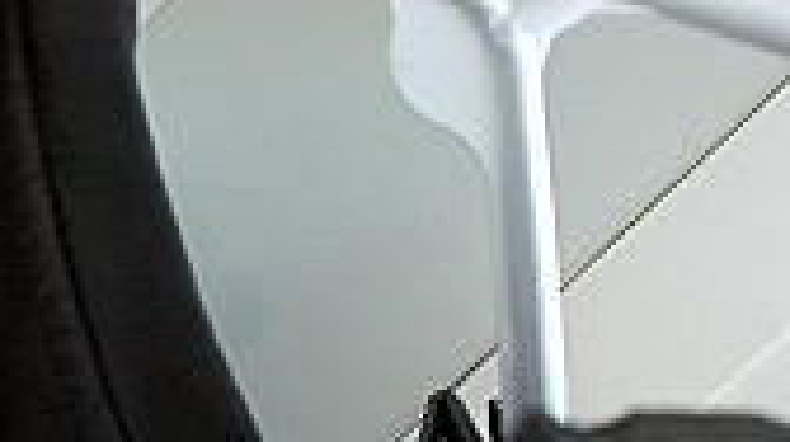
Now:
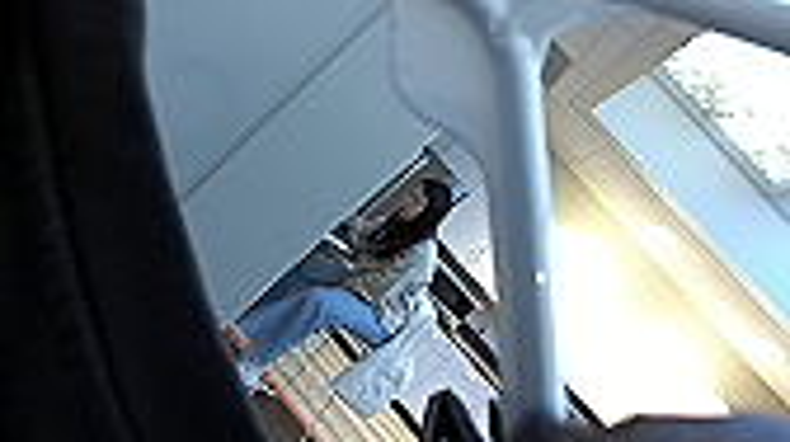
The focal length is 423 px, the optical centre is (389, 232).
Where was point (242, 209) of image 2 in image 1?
out of view
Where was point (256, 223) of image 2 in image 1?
out of view
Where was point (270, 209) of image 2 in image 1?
out of view
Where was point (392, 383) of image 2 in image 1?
out of view
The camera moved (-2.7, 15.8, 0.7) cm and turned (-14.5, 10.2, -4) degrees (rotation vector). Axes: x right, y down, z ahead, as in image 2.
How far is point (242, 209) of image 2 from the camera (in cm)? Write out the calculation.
In image 1: out of view, so can't triangulate
Depth by eye ≈ 36.5 cm
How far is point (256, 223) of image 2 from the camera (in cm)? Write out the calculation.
In image 1: out of view, so can't triangulate
Depth by eye ≈ 36.9 cm
